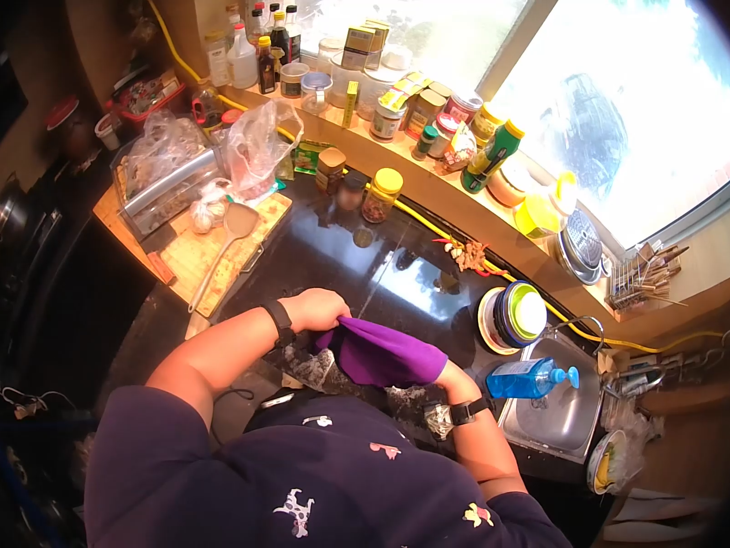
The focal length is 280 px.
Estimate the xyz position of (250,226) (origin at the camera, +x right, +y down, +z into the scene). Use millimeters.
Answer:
(-304, -127, 695)

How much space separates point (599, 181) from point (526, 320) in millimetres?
533

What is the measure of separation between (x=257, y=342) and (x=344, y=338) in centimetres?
22.9

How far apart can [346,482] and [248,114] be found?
0.80 meters

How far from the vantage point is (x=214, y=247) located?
0.67 m

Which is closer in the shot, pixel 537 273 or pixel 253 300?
pixel 253 300

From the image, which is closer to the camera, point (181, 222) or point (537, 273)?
point (181, 222)

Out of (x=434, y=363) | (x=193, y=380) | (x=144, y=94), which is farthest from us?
(x=144, y=94)

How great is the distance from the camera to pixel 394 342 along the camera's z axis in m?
0.46

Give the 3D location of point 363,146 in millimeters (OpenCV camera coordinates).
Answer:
(-4, -343, 700)

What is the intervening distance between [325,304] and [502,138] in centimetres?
50.9

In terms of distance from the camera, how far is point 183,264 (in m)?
0.64

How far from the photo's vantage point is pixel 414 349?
0.45 meters

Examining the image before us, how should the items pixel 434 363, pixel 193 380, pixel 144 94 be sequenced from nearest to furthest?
pixel 193 380, pixel 434 363, pixel 144 94

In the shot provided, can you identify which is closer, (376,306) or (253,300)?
(253,300)

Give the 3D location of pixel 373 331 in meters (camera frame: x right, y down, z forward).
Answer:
(0.015, 0.097, 0.467)

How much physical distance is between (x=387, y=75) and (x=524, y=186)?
17.98 inches

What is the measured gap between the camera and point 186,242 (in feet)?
2.17

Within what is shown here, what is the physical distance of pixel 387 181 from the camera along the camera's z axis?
659 millimetres

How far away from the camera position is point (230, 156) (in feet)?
2.04

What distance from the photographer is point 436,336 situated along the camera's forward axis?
731mm

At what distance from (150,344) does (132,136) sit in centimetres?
102.5

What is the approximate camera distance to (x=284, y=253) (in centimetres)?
72.7
